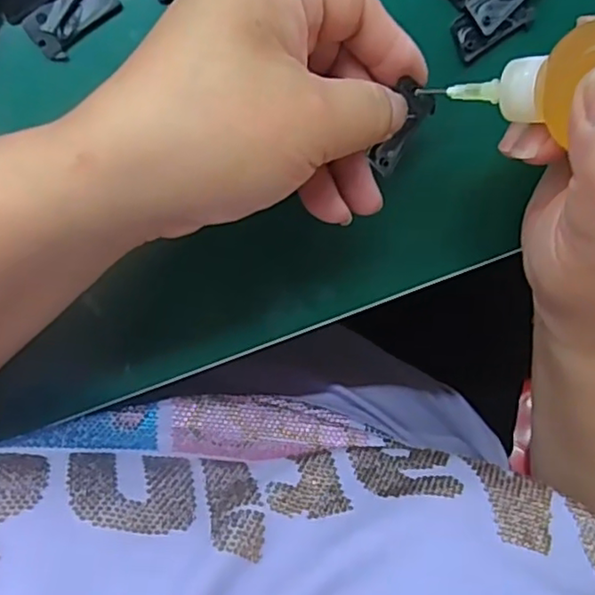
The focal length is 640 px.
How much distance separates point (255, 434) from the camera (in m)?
0.268

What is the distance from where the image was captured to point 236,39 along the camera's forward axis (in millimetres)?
182

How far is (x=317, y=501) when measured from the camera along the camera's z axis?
21.1 cm

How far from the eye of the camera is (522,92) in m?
0.200

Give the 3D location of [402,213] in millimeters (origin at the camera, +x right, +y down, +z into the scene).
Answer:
(44, -36, 271)

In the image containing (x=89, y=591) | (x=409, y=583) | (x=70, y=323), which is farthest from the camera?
(x=70, y=323)

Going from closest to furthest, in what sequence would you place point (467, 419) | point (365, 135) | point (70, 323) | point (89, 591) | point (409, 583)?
point (89, 591)
point (409, 583)
point (365, 135)
point (70, 323)
point (467, 419)

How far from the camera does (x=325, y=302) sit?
27.5 centimetres

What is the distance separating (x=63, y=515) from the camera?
18.8cm

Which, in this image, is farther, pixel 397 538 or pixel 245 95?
pixel 397 538

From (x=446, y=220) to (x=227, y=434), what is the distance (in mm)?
129

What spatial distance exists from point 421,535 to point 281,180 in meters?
0.119

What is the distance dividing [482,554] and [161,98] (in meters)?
0.167

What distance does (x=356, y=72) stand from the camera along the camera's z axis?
235mm

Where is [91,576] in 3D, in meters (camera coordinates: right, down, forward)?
(-0.056, 0.075, 0.173)

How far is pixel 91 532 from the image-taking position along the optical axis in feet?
0.611

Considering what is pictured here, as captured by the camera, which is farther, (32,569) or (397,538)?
(397,538)

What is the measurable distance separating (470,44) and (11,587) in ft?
0.812

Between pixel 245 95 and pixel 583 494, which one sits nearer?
pixel 245 95

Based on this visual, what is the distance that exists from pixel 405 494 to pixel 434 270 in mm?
105

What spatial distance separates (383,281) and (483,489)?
97 millimetres

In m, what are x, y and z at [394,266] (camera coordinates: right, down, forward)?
(0.042, -0.014, 0.278)

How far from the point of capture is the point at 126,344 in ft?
0.880
